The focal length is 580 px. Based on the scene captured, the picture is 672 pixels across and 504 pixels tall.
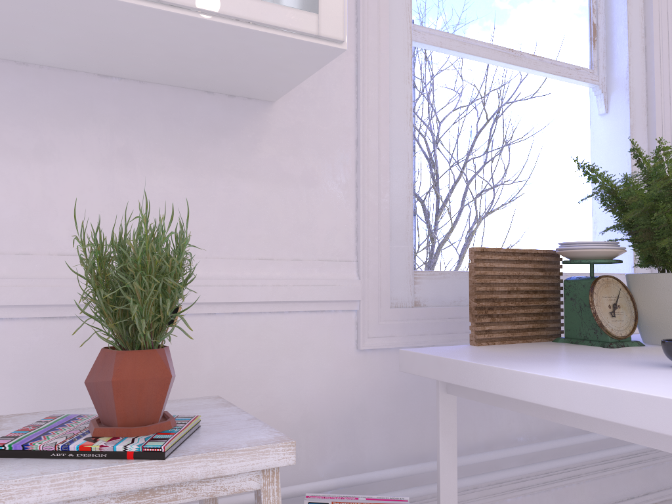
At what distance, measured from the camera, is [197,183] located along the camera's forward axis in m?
1.40

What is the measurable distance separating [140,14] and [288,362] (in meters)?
0.87

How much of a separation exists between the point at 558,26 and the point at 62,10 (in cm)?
187

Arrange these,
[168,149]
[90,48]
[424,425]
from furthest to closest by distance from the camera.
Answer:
[424,425] → [168,149] → [90,48]

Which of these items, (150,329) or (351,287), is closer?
(150,329)

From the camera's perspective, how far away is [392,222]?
1705 millimetres

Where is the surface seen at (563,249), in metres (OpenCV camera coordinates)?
(0.56, -0.01, 1.44)

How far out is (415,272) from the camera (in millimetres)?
1734

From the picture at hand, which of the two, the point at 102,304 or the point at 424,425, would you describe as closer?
the point at 102,304

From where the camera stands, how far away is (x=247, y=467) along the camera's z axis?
0.83 m

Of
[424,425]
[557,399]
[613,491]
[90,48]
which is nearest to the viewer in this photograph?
[557,399]

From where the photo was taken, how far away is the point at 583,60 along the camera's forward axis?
230cm

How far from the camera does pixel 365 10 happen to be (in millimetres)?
1639

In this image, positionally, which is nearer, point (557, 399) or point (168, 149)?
point (557, 399)

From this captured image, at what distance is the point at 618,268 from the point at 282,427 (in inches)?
59.8

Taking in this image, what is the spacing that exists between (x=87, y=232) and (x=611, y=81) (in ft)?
6.71

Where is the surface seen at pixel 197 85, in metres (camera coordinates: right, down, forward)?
(-0.33, -0.39, 1.38)

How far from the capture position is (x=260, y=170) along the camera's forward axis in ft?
4.85

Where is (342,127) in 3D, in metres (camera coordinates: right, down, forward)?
(0.02, -0.34, 1.60)

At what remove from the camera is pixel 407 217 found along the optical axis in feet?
5.68

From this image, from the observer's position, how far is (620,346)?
136 cm

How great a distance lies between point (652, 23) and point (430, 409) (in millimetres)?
1765

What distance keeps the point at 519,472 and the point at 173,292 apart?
4.43ft
